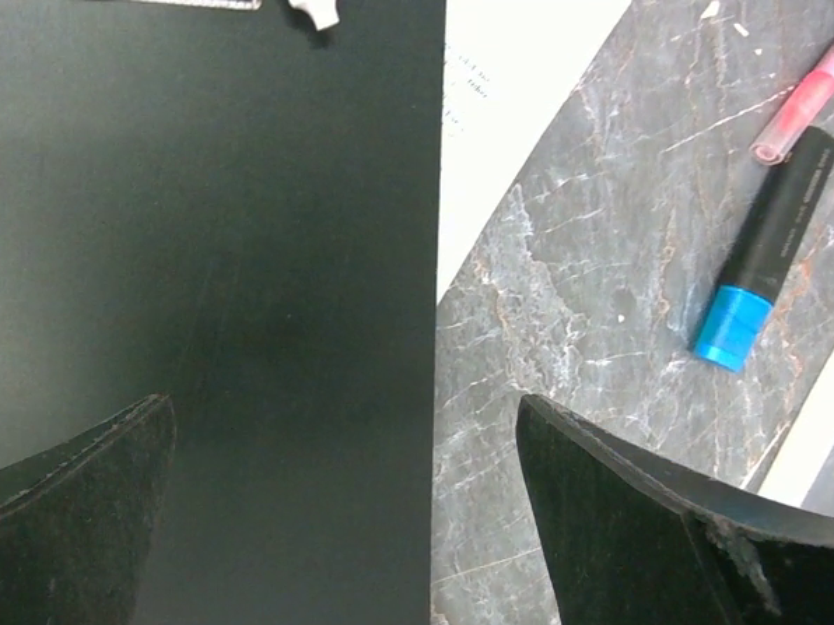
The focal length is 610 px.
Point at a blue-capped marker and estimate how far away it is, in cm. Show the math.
Position in the image: (752, 278)
Edges: (713, 361), (821, 129)
Size in pixels = √((821 - 713)² + (361 - 129)²) = 256 px
Real size ≈ 10.5 cm
Depth = focal length × real size / size in pixels = 610 × 10.5 / 256 = 25.0 cm
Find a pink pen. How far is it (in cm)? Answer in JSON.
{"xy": [817, 87], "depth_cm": 24.3}
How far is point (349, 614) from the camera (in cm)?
23.8
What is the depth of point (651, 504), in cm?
8.3
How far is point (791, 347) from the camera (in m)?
0.290
